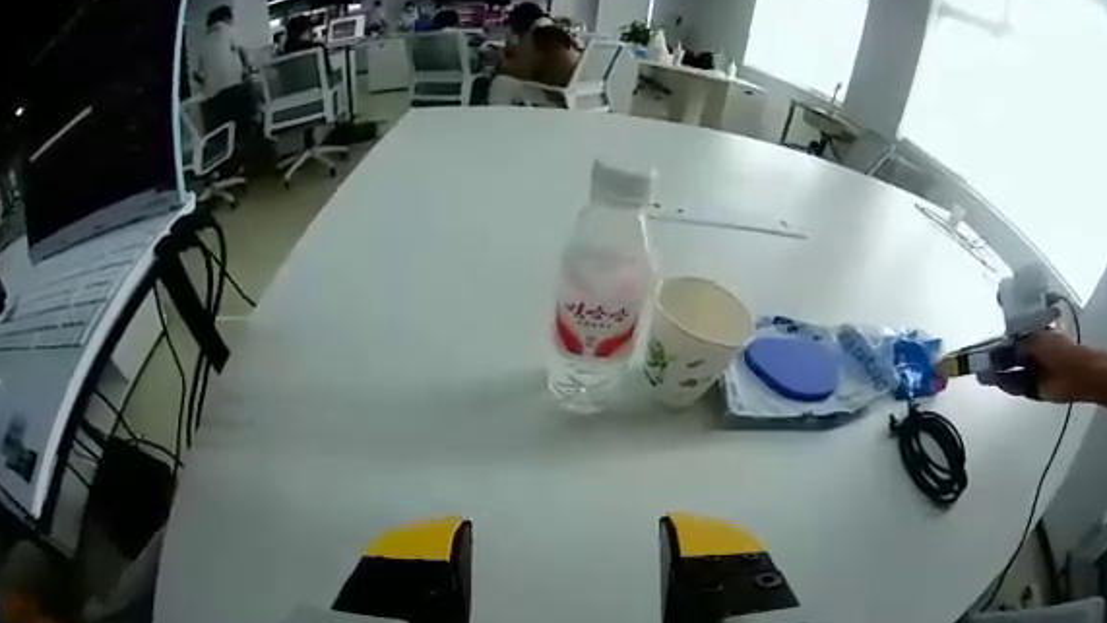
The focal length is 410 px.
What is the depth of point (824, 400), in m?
0.31
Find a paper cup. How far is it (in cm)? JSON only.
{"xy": [702, 340], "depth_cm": 24.2}
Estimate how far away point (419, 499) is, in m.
0.23
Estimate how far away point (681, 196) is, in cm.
58.3
